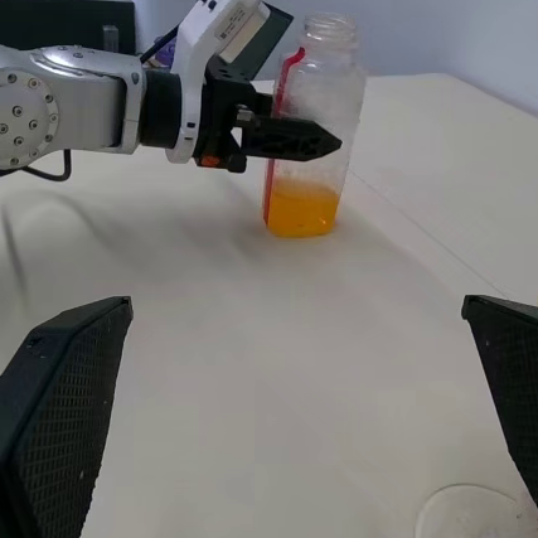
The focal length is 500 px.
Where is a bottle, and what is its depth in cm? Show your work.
Location: (320, 85)
Opposite edges: (298, 236), (330, 14)
Size in pixels = √((330 − 298)² + (236 − 14)²) = 224 px
True size ≈ 15.7 cm
Distance = focal length × true size / size in pixels = 500 × 15.7 / 224 = 35.0 cm
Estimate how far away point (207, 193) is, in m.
0.426
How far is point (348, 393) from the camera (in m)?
0.268
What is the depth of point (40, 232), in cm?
35.6
